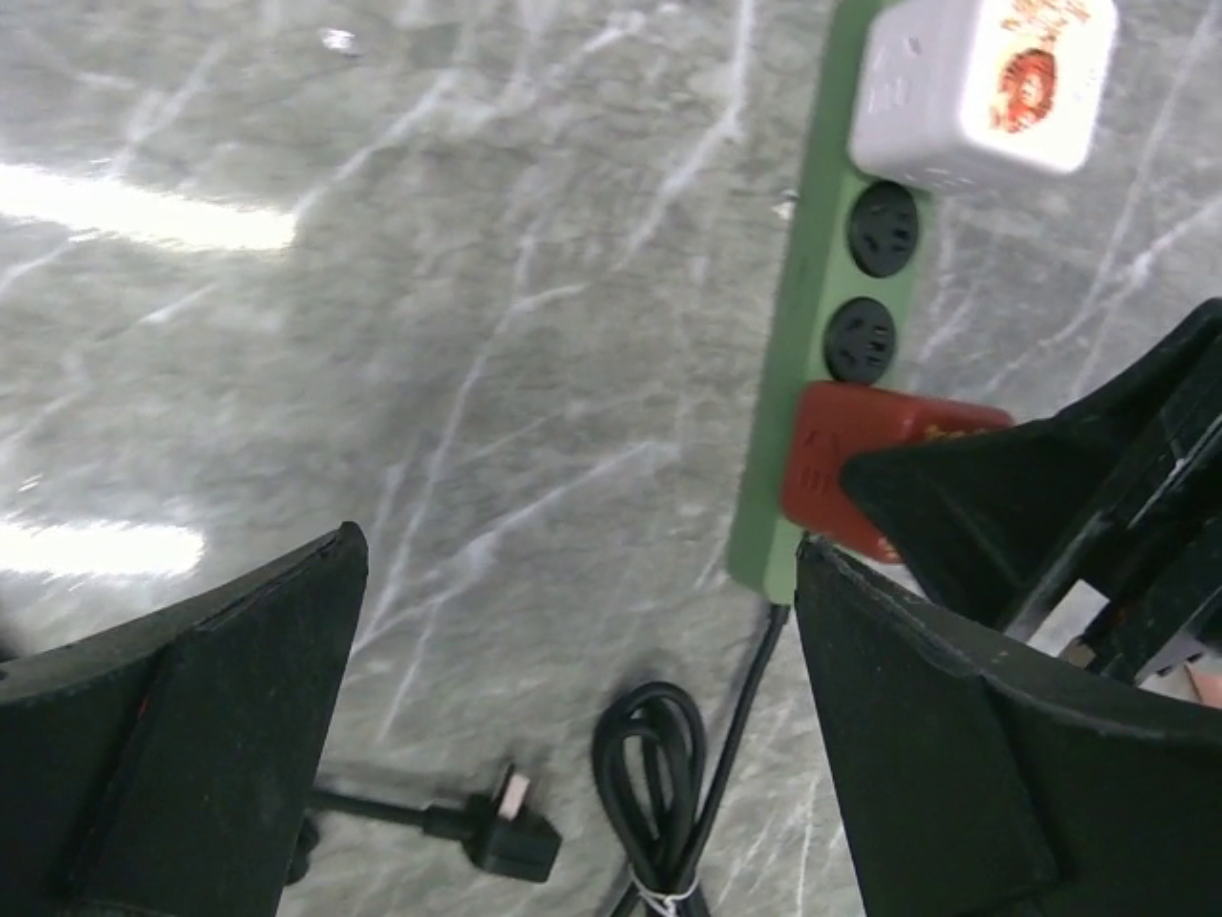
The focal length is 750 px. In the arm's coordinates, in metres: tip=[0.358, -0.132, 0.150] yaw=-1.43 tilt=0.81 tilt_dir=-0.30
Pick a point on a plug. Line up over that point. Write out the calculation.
Plug: at (516, 841)
Going straight down, the gripper lands at: (441, 453)
Offset right in the image ~ 0.020 m
Offset up in the image ~ -0.146 m
Image right, in the arm's axes = (cos(yaw), sin(yaw)) = (cos(-1.43), sin(-1.43)) = (0.140, -0.990)
Image up, in the arm's axes = (-sin(yaw), cos(yaw)) = (0.990, 0.140)
Move = offset right * image right + offset up * image up = 0.020 * (0.140, -0.990) + (-0.146) * (0.990, 0.140) = (-0.142, -0.040) m
Goal = tip + move = (0.358, -0.132) + (-0.142, -0.040) = (0.216, -0.172) m
Distance to move = sqrt((-0.142)**2 + (-0.040)**2) = 0.148 m
Lined up before the move (within 0.02 m)? 0.148 >= 0.02, so no
